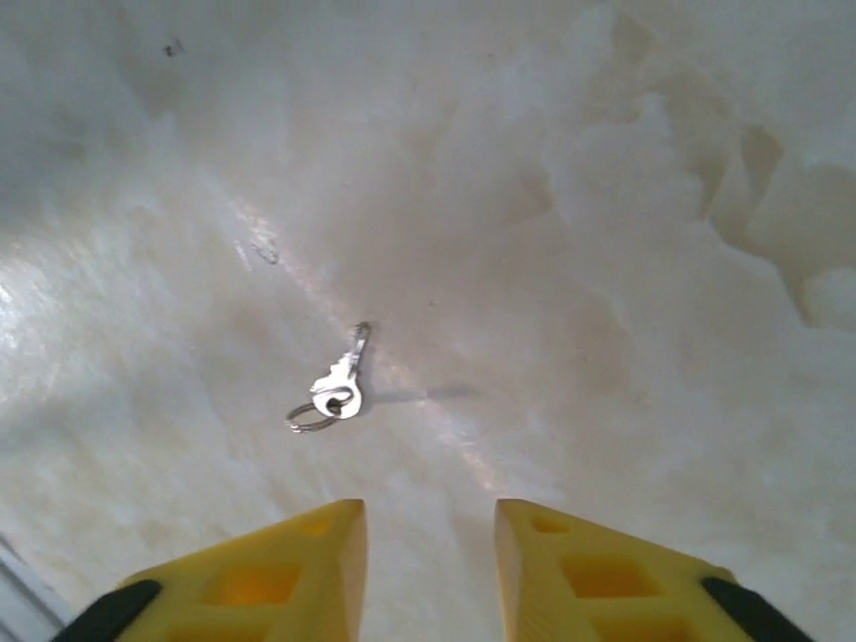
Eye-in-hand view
camera-to-small silver key at (337, 397) distance (centimetres): 15
sideways alignment to the small silver key at (337, 397) (centimetres): 3 left
